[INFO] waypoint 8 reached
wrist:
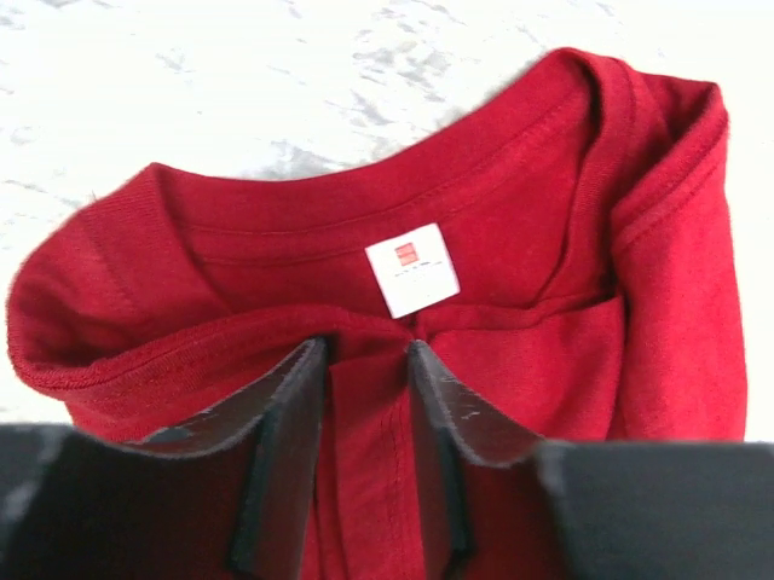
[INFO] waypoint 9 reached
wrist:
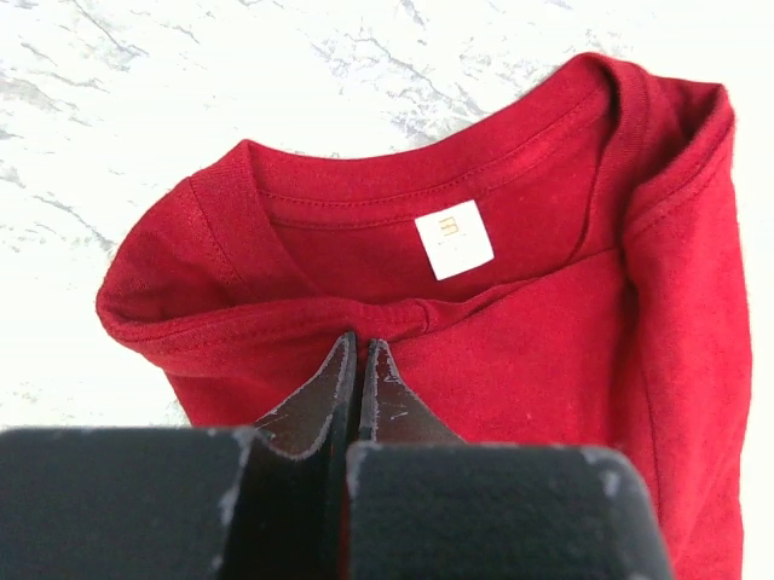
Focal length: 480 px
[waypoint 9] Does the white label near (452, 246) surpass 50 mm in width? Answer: no
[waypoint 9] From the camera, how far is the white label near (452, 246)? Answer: 176 mm
